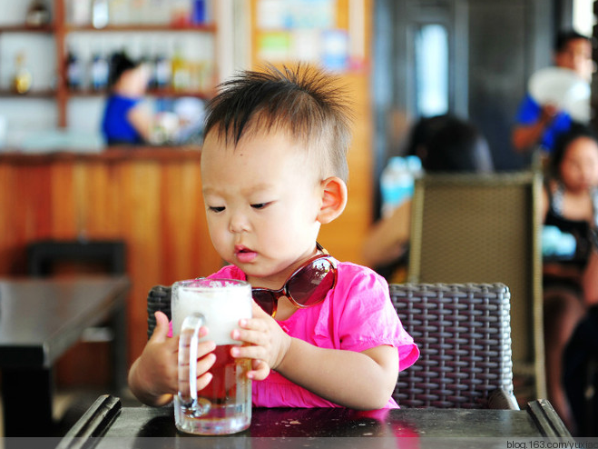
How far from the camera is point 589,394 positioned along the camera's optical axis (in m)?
2.52

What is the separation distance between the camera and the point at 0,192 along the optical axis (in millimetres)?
3925

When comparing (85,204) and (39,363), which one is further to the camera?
(85,204)

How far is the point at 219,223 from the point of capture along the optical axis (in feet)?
2.80

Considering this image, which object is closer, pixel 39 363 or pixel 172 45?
pixel 39 363

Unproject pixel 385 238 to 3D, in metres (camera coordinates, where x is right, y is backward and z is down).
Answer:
(0.30, -2.60, 0.05)

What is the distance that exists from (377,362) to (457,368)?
0.30 meters

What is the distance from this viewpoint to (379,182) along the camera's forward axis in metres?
5.91

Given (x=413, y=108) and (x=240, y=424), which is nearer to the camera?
(x=240, y=424)

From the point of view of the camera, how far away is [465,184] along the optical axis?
2.29m

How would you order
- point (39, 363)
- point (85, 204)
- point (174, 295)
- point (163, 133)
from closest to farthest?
1. point (174, 295)
2. point (39, 363)
3. point (85, 204)
4. point (163, 133)

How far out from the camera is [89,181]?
396 centimetres

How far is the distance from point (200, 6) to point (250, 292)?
17.7 ft

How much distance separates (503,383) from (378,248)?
60.1 inches

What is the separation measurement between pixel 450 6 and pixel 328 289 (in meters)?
5.36

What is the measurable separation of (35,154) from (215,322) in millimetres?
3510

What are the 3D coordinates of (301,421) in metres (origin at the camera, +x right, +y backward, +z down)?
(0.00, -0.77, 0.20)

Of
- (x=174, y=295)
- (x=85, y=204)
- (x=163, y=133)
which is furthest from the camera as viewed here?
(x=163, y=133)

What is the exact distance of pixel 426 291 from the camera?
1.12 meters

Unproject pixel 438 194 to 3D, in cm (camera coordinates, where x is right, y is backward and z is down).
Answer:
(43, -231, -9)

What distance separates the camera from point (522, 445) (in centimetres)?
70

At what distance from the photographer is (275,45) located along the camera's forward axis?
595 centimetres

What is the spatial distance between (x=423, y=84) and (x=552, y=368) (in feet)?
11.9
